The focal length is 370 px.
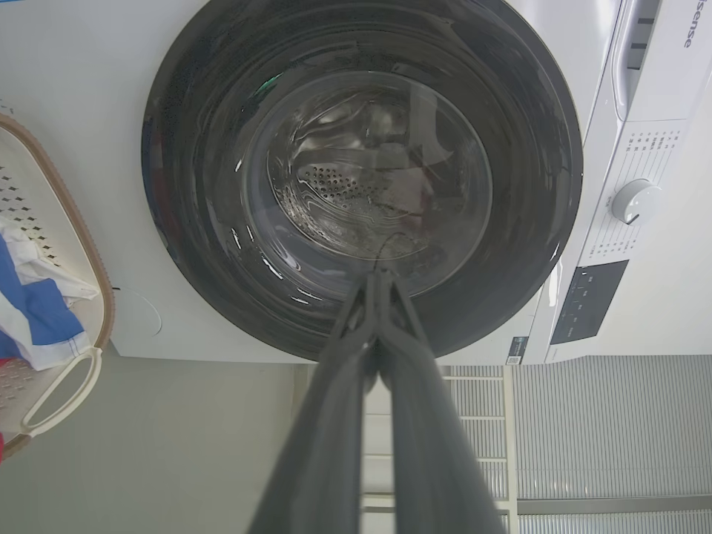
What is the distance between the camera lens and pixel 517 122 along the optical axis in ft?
1.176

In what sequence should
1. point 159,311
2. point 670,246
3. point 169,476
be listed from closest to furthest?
point 670,246
point 159,311
point 169,476

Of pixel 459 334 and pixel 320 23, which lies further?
pixel 459 334

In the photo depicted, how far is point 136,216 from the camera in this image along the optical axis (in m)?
0.504

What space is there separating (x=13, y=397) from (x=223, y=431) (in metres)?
0.761

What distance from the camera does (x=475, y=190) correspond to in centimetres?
43.4

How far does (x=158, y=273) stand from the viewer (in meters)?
0.558

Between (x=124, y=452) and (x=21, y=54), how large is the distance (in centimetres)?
67.4

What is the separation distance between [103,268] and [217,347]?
0.222 meters

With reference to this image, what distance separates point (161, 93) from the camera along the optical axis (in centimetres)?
37.1

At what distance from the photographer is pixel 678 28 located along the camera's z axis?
312mm

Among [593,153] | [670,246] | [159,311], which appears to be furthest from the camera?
[159,311]

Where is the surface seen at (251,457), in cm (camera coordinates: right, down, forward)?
(-35.3, 64.6, 128.4)

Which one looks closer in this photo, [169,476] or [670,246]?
[670,246]

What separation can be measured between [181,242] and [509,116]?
404 millimetres

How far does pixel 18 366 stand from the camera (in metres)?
0.454

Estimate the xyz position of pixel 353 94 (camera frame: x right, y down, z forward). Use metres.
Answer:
(-0.003, -0.193, 0.402)

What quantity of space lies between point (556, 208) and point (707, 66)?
0.721 feet

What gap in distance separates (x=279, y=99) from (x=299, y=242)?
202 millimetres

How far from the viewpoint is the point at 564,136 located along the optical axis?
1.151ft

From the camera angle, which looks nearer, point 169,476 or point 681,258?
point 681,258

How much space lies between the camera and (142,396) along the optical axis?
77.5 centimetres

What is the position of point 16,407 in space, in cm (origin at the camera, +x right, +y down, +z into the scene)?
(-36.1, 15.0, 40.8)
